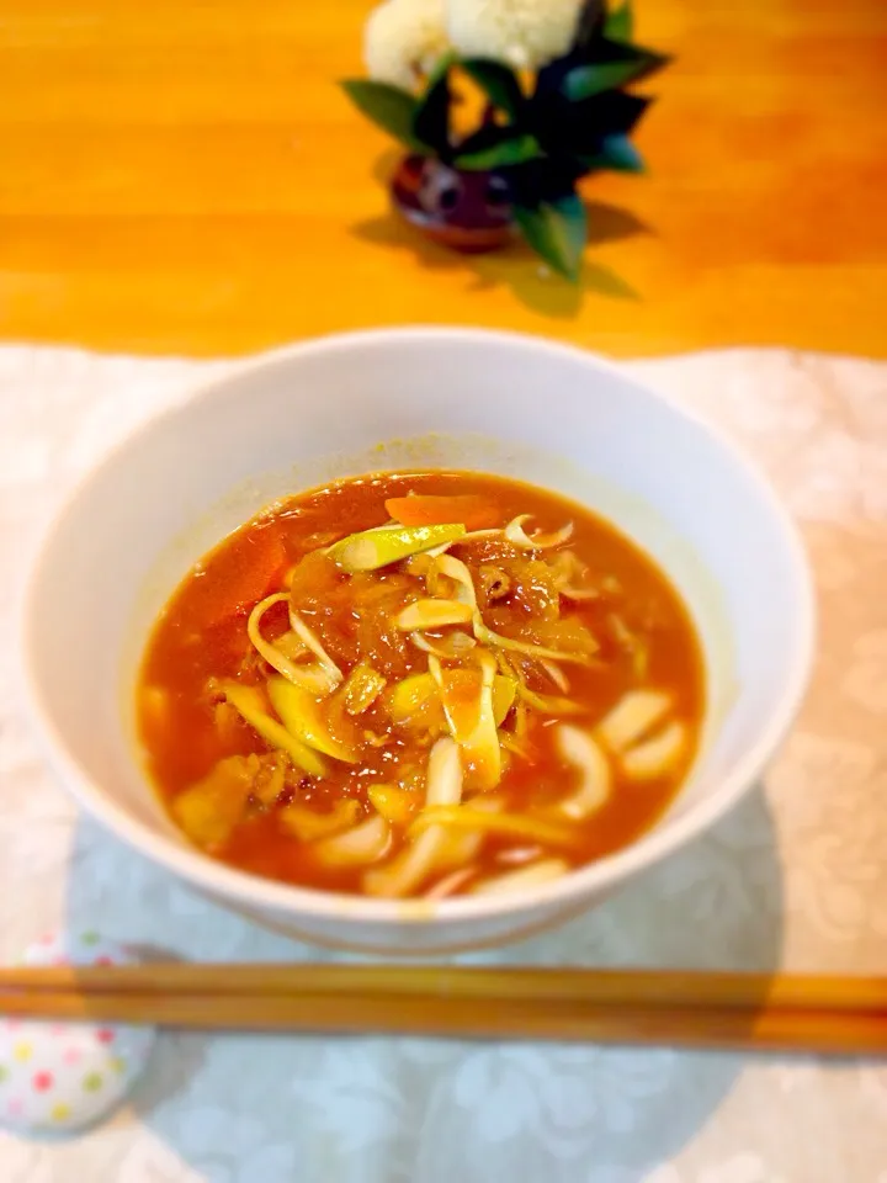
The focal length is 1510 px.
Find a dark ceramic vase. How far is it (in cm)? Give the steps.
Pixel: (453, 205)
Edge pixels: (393, 176), (513, 233)
Apparent span = √((513 - 393)² + (233 - 176)²) = 133 px
True span ≈ 4.8 cm
Depth = focal length · true span / apparent span = 1510 · 4.8 / 133 = 54.5 cm
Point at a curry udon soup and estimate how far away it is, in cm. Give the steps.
Pixel: (419, 689)
Edge pixels: (138, 709), (700, 674)
Apparent span = √((700 - 138)² + (709 - 674)²) = 563 px
True span ≈ 13.9 cm
Depth = focal length · true span / apparent span = 1510 · 13.9 / 563 = 37.3 cm
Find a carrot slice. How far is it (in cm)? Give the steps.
Pixel: (445, 510)
Edge pixels: (386, 508), (500, 514)
Apparent span = √((500 - 386)² + (514 - 508)²) = 114 px
True span ≈ 3.1 cm
Depth = focal length · true span / apparent span = 1510 · 3.1 / 114 = 41.1 cm
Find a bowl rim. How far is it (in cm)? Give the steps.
Pixel: (461, 903)
Edge pixels: (30, 712), (812, 638)
Apparent span = √((812 - 30)² + (712 - 638)²) = 785 px
True span ≈ 15.5 cm
Depth = focal length · true span / apparent span = 1510 · 15.5 / 785 = 29.8 cm
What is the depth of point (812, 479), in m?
0.467
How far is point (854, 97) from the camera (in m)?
0.631
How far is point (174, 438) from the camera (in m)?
0.370
